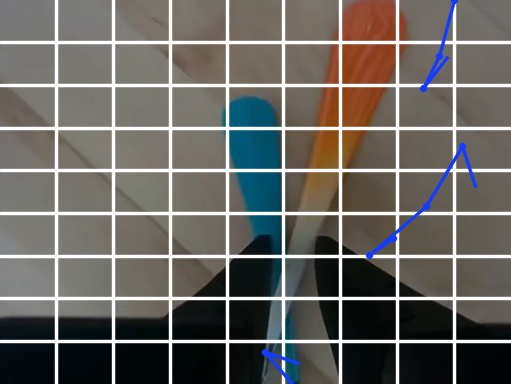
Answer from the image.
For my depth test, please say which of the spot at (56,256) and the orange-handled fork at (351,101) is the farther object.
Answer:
the spot at (56,256)
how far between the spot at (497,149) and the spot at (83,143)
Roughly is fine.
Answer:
roughly 14 cm
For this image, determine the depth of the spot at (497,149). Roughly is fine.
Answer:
roughly 11 cm
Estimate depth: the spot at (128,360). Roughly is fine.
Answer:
roughly 4 cm
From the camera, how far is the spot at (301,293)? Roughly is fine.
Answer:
roughly 12 cm
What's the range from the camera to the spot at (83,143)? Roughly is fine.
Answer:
roughly 13 cm
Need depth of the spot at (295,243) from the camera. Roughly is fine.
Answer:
roughly 12 cm
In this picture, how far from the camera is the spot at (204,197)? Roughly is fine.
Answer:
roughly 12 cm
